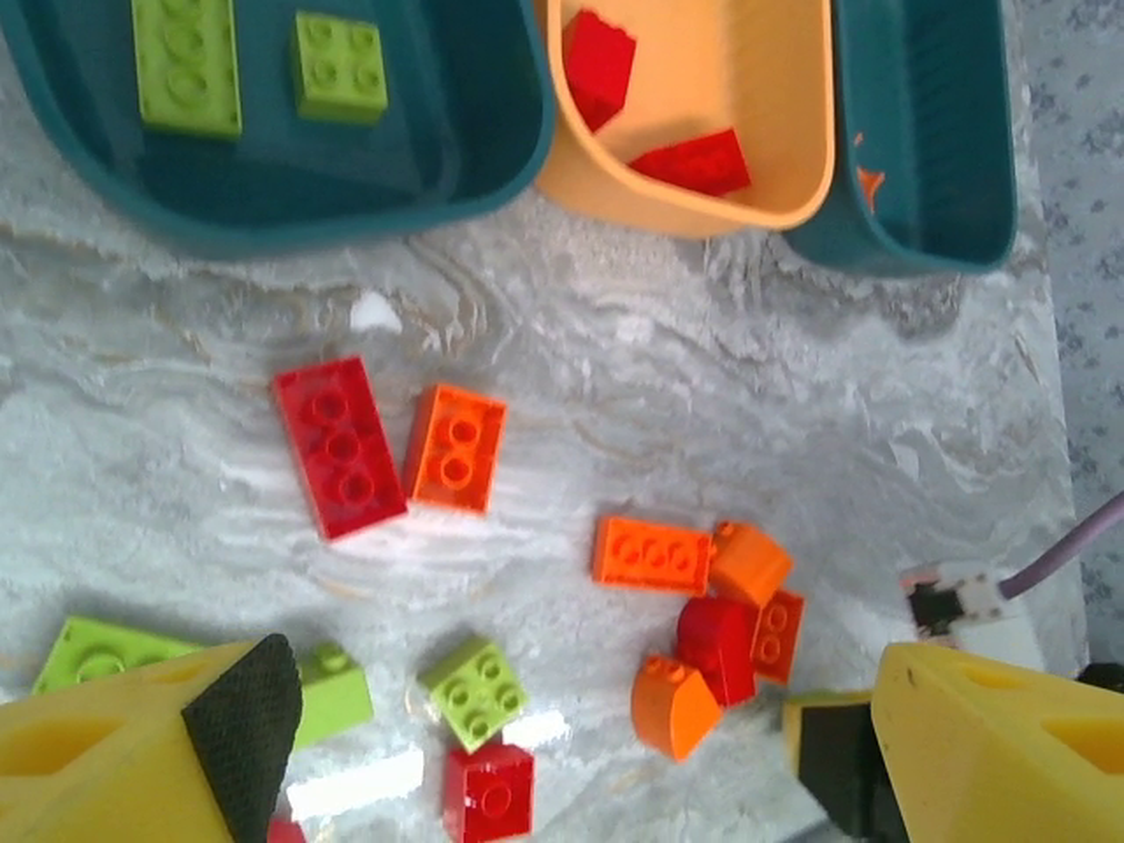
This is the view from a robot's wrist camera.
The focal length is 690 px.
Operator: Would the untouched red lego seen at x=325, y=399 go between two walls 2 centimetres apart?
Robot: no
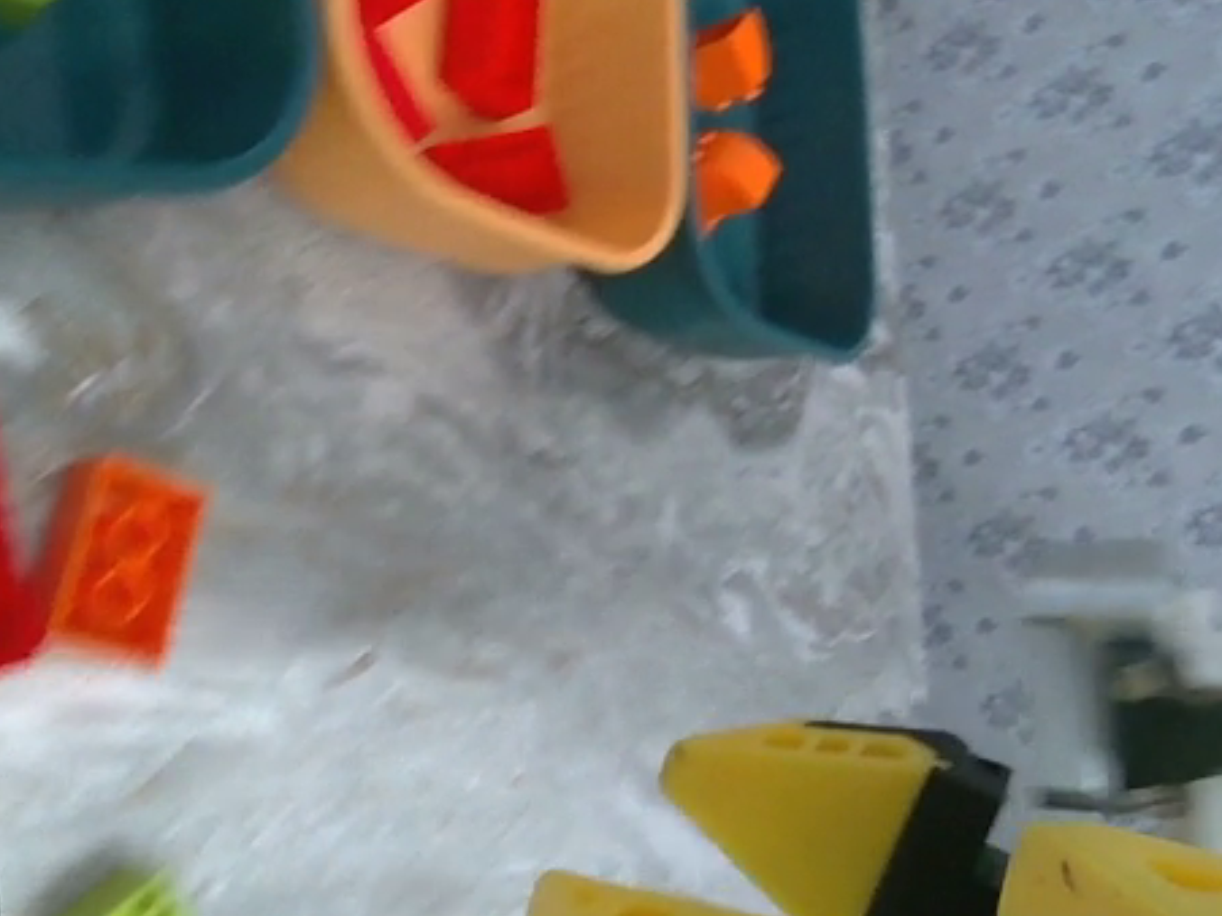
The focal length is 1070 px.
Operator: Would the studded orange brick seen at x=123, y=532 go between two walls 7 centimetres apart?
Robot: yes
